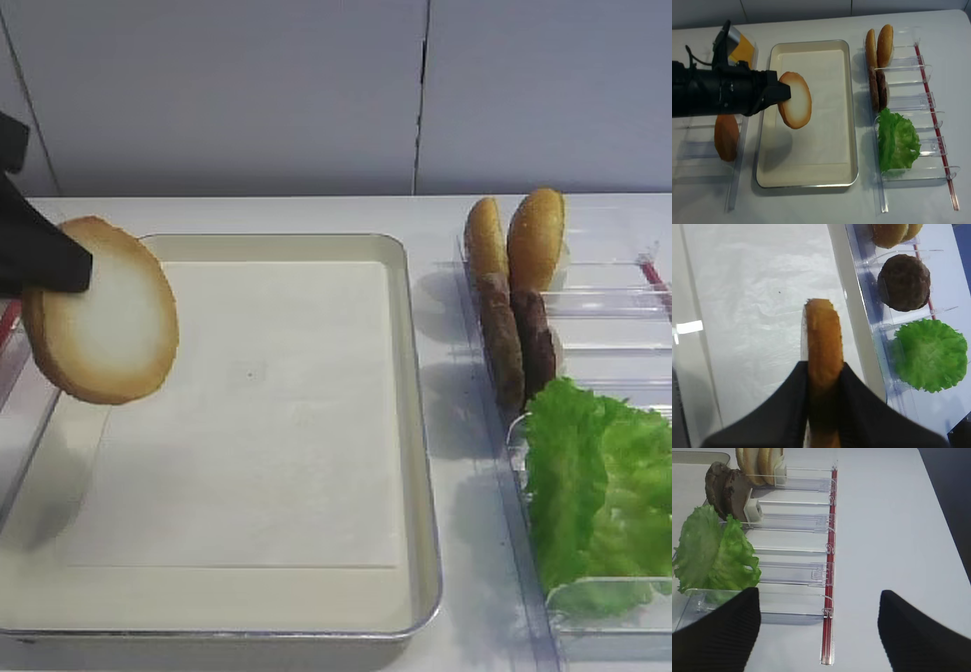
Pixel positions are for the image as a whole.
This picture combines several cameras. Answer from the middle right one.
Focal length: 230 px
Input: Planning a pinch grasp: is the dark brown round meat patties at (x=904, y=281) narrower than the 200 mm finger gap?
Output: Yep.
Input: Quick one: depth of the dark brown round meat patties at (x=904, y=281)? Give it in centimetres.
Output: ~34.0 cm.
